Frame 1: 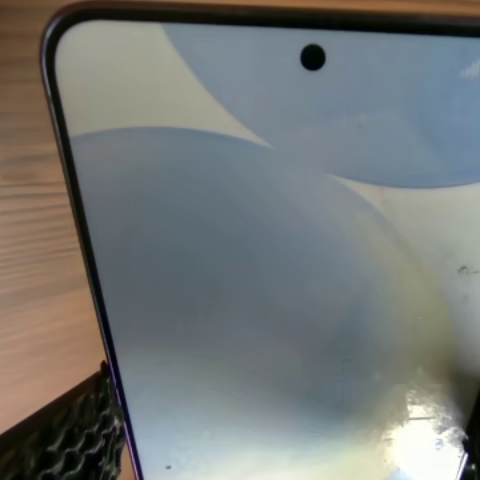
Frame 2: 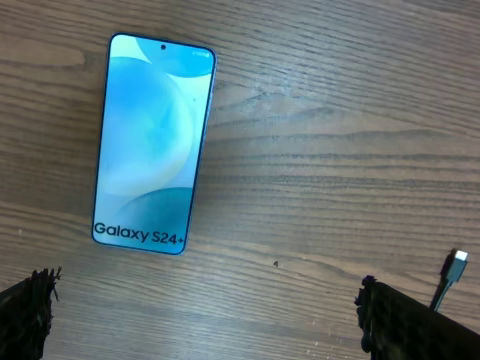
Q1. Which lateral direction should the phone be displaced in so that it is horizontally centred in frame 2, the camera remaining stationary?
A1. right

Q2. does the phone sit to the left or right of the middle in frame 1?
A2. right

